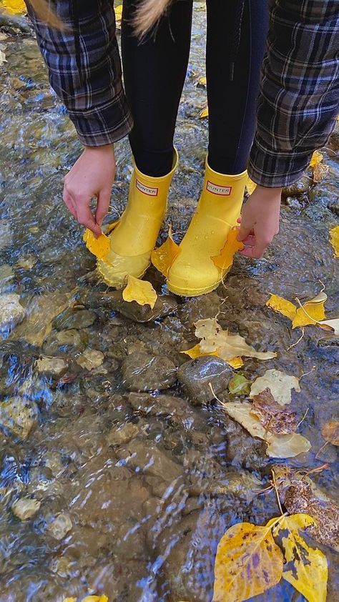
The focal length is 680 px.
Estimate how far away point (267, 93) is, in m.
0.927
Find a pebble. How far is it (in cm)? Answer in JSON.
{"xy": [203, 377], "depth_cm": 109.6}
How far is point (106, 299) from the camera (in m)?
1.252
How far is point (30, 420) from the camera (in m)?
1.092
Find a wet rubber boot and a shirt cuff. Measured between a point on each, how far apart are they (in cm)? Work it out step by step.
Wet rubber boot: pixel (137, 228), depth ~ 127.3 cm
Shirt cuff: pixel (103, 121), depth ~ 104.4 cm
Offset across the image ~ 14.6 cm
Depth offset = 127.3 - 104.4 = 22.9 cm
Distance = sqrt(offset across the image**2 + depth offset**2) = sqrt(14.6**2 + 22.9**2) = 27.2 cm
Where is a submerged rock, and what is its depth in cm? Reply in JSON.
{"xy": [136, 309], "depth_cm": 122.0}
